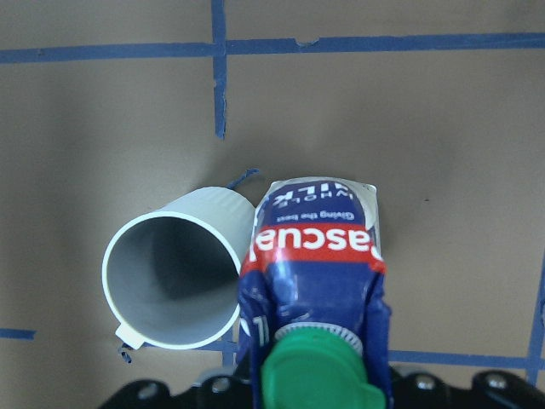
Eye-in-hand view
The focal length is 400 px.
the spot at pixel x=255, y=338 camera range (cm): 13.2
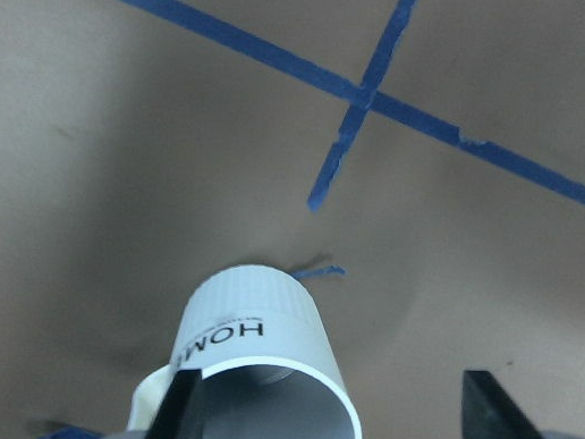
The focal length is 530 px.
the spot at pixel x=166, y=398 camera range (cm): 13.3
